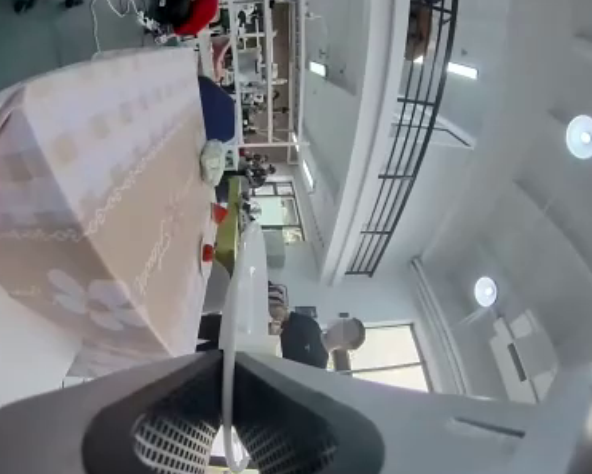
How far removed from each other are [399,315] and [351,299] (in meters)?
1.088

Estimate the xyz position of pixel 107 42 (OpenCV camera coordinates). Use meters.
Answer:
(-1.096, -1.262, 0.960)

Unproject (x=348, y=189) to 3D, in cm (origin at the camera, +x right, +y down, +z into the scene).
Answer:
(84.7, -75.3, 389.6)

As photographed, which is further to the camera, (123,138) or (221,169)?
(221,169)

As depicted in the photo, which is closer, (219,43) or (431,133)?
(219,43)

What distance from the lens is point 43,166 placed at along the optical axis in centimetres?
13.4

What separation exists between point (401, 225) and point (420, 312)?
1970mm

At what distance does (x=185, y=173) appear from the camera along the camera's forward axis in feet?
1.827

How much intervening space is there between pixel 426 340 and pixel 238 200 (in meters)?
4.777

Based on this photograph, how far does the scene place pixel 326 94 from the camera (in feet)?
13.836

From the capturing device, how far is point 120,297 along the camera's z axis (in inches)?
10.68

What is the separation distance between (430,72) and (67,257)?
4.212 metres

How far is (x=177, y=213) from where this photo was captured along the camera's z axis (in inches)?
19.43

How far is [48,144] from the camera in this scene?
13.1cm

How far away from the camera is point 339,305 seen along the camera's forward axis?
514.3 centimetres

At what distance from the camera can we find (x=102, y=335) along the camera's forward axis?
1.185ft

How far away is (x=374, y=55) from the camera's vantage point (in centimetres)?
251.7

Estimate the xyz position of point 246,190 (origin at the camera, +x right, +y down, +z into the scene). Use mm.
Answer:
(-545, -527, 2661)

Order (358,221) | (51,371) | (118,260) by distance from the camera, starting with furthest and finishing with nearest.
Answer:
(358,221) → (51,371) → (118,260)

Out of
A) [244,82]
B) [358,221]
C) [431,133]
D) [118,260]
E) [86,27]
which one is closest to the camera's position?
[118,260]

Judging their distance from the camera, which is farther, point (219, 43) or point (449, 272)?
point (449, 272)

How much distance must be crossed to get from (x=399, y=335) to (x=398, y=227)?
221.7 cm

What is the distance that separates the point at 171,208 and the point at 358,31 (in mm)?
3730
